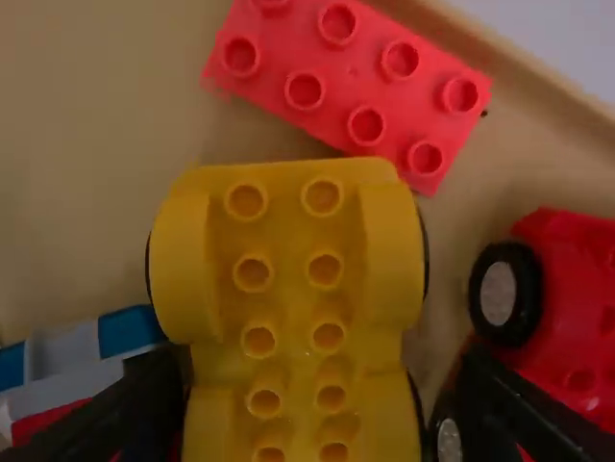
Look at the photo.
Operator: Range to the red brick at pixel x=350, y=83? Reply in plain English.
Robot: Close to 89 millimeters.
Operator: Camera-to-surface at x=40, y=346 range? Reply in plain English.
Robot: That's 97 millimeters.
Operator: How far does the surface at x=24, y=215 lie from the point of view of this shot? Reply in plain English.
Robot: About 106 millimeters.
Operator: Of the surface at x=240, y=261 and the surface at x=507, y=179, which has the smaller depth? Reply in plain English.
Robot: Closer: the surface at x=240, y=261
